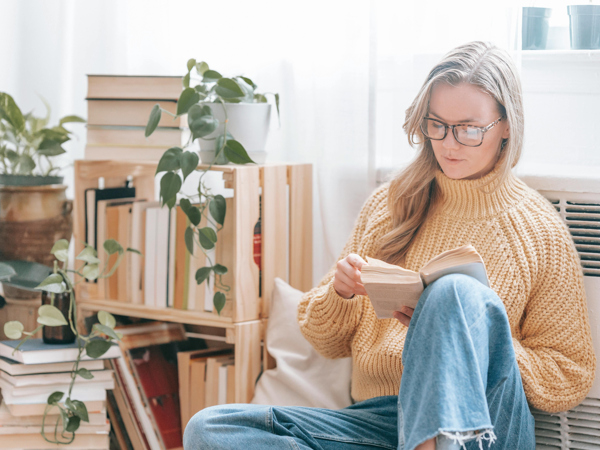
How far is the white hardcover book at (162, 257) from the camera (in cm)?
378.1
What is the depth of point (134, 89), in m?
3.75
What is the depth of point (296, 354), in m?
3.67
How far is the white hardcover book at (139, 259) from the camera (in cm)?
381.3
